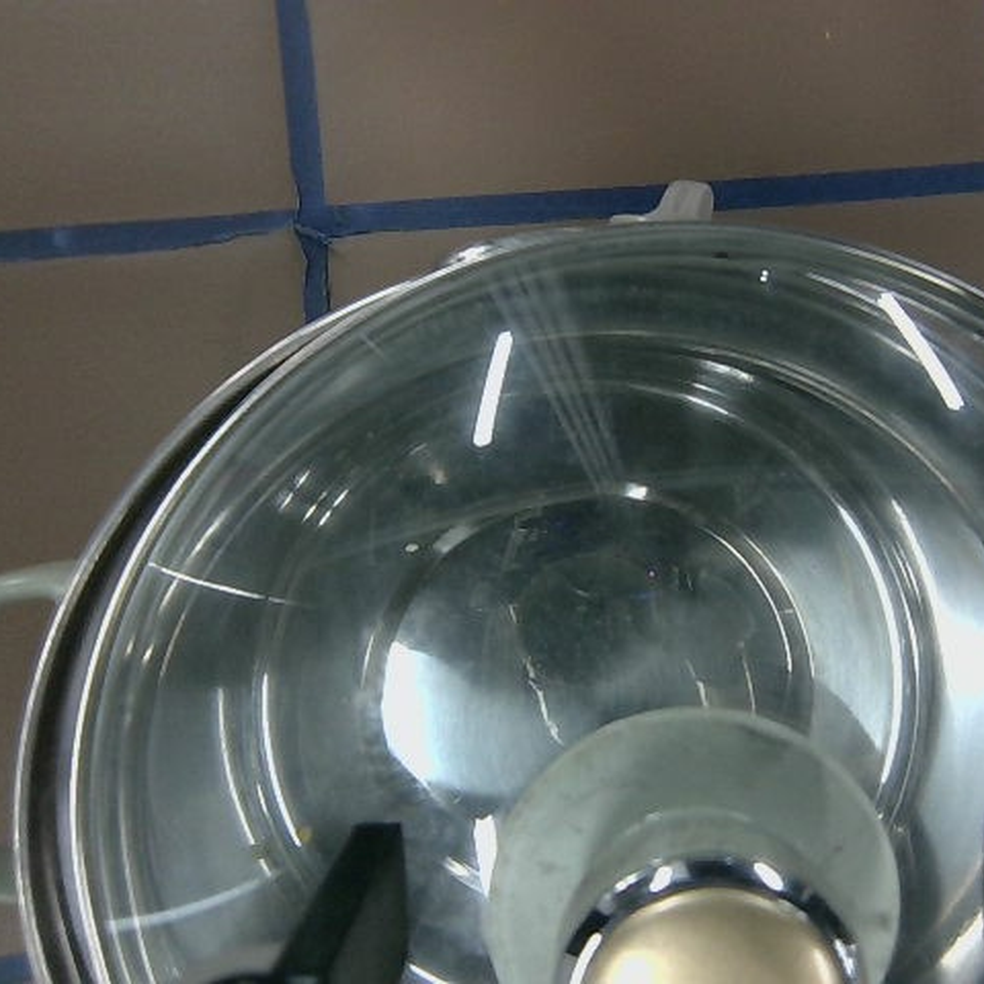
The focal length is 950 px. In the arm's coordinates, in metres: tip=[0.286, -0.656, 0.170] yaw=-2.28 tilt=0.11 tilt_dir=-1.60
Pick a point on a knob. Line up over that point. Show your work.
Knob: at (706, 956)
Going straight down, the gripper lands at: (689, 841)
Gap right in the picture ≈ -0.002 m
Gap up in the picture ≈ -0.003 m
Picture right, in the arm's axes = (cos(yaw), sin(yaw)) = (cos(-2.28), sin(-2.28)) = (-0.651, -0.759)
Picture up, in the arm's axes = (-sin(yaw), cos(yaw)) = (0.759, -0.651)
Move = gap right × picture right + gap up × picture up = -0.002 × (-0.651, -0.759) + (-0.003) × (0.759, -0.651) = (-0.001, 0.003) m
New position = tip + move = (0.286, -0.656) + (-0.001, 0.003) = (0.285, -0.653) m
Length of the move = √((-0.001)² + 0.003²) = 0.003 m
Lined up to begin with (within 0.02 m)? 0.003 < 0.02, so yes
